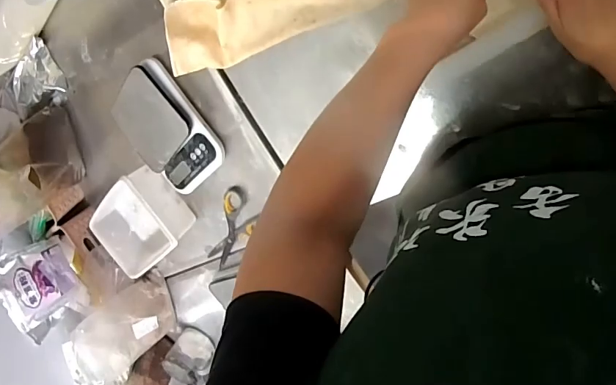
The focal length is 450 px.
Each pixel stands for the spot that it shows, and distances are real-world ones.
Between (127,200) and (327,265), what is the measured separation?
2.082ft

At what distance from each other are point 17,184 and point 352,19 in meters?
0.647

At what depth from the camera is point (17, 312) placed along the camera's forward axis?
2.606 feet

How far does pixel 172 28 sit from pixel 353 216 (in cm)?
40.3

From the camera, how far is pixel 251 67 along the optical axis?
0.590m

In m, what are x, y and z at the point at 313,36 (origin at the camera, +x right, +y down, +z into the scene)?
(0.002, -0.195, 0.545)

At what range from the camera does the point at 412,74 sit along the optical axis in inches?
13.95

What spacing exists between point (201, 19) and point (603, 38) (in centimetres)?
48.1

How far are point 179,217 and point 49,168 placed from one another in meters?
0.286

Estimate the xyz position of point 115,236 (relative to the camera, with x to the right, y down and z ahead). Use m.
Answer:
(-0.395, 0.087, 0.857)

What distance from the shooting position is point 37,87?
756 millimetres

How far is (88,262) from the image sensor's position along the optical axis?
2.840 ft

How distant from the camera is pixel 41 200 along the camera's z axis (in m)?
0.768

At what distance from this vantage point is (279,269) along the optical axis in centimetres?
32.6

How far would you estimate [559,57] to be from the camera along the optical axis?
436 millimetres

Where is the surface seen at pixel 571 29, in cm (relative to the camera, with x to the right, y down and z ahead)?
(23.7, -15.4, 34.4)

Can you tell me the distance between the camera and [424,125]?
20.96 inches
